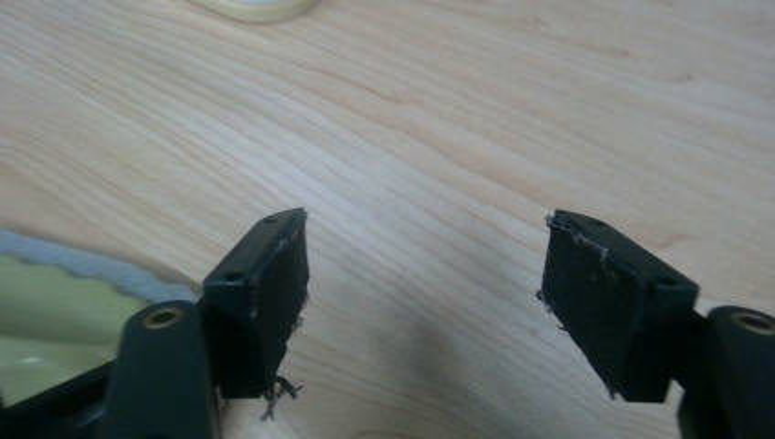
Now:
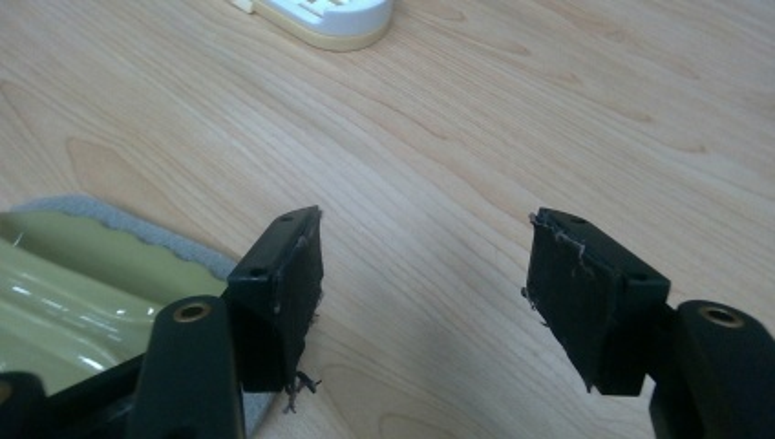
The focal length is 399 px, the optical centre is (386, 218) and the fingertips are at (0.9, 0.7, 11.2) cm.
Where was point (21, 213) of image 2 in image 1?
out of view
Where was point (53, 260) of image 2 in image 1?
out of view
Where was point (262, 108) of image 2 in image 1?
[184, 95]
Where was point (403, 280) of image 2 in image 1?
[365, 267]
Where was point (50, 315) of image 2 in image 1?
out of view
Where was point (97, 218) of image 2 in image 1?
out of view
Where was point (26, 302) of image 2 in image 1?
out of view
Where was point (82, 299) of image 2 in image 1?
out of view
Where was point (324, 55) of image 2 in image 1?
[252, 29]
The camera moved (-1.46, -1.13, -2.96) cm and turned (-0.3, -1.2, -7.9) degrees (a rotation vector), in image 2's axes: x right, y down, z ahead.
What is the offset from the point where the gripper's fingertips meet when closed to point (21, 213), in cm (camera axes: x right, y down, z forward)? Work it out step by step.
In image 1: out of view, so can't triangulate
Depth ≈ 15.0 cm
Right of the camera ≈ -13.9 cm
Down from the camera ≈ -0.2 cm
From the fingertips = (right, down, depth) - fingertips = (-13.9, -0.2, 15.0) - (0.9, 0.7, 11.2) = (-14.8, -0.9, 3.8) cm
If I closed now, would that point be between the fingertips? no
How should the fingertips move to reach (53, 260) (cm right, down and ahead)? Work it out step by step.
In image 1: out of view, so can't triangulate
Depth ≈ 14.2 cm
Right of the camera = (x - centre x) · depth / focal length = (53 - 386) · 14.2 / 399 = -11.9 cm
Down from the camera = (y - centre y) · depth / focal length = (260 - 218) · 14.2 / 399 = 1.5 cm
From the fingertips = (right, down, depth) - fingertips = (-11.9, 1.5, 14.2) - (0.9, 0.7, 11.2) = (-12.8, 0.8, 3.0) cm
If I closed now, would that point be between the fingertips? no
